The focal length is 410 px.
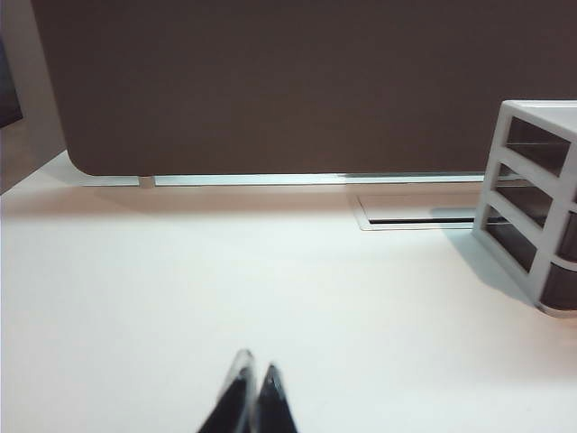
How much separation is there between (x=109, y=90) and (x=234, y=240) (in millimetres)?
271

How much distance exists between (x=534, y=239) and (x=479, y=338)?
111 millimetres

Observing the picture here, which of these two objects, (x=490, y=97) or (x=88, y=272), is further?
(x=490, y=97)

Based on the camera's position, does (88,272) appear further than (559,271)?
Yes

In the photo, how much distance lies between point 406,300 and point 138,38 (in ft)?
1.471

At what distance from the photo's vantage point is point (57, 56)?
0.524 metres

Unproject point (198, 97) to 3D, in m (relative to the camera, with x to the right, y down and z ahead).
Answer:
(-0.132, -0.162, 0.556)

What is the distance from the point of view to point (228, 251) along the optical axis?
1.520 ft

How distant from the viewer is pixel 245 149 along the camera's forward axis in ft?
1.952

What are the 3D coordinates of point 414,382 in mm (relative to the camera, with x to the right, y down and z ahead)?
(86, 120, 300)

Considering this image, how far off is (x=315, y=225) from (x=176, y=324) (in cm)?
22.5

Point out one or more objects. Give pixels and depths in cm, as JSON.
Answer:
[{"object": "bare white desk", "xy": [225, 289], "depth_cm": 40.0}]

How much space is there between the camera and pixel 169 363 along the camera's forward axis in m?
0.314

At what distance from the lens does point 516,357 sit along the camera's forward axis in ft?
1.054

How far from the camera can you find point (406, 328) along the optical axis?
0.350 metres

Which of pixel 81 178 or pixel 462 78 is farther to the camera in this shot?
pixel 81 178

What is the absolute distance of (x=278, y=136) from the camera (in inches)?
23.09

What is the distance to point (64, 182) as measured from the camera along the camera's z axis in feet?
2.121
